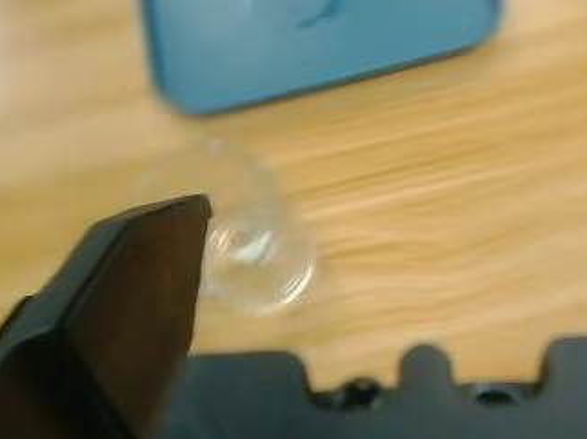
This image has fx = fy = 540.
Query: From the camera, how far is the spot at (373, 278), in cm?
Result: Around 31.6 cm.
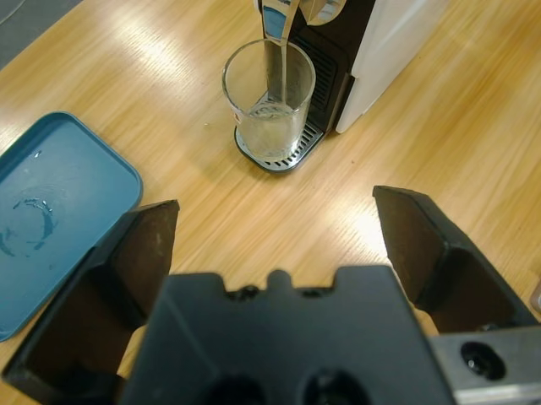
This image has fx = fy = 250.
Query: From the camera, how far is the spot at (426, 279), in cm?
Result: Around 8.1 cm.
